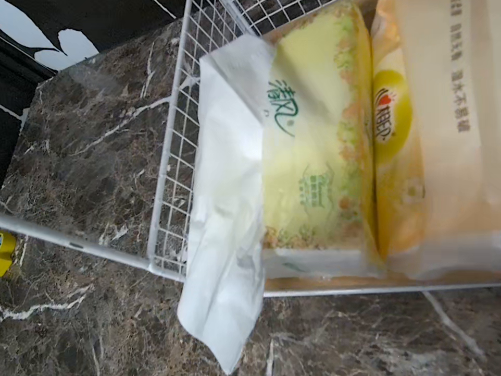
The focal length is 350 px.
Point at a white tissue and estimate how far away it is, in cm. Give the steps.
Pixel: (224, 277)
Edges: (215, 356), (244, 36)
Span in the image = sqrt((244 - 215)^2 + (356 - 36)^2) = 321 px
Real span ≈ 14.6 cm
Depth = focal length * real span / span in the image = 350 * 14.6 / 321 = 15.9 cm
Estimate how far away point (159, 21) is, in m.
0.441
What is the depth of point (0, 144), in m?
0.543
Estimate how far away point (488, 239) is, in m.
0.109
